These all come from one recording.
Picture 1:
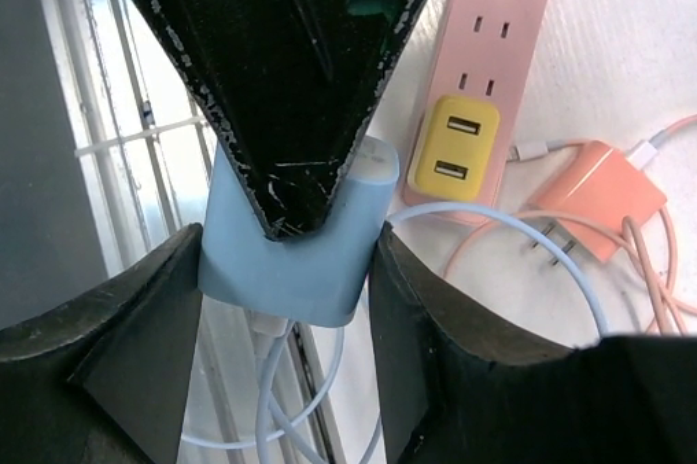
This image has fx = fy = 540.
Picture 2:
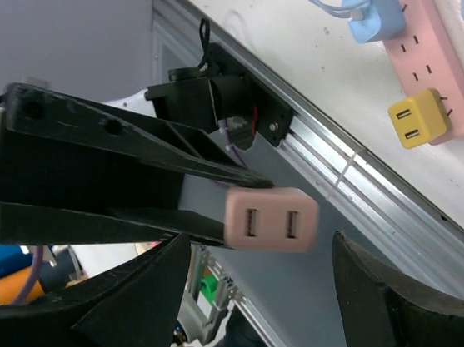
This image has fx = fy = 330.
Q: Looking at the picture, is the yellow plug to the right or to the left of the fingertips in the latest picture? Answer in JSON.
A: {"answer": "right"}
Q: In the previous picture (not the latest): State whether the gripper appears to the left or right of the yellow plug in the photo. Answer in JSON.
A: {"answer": "left"}
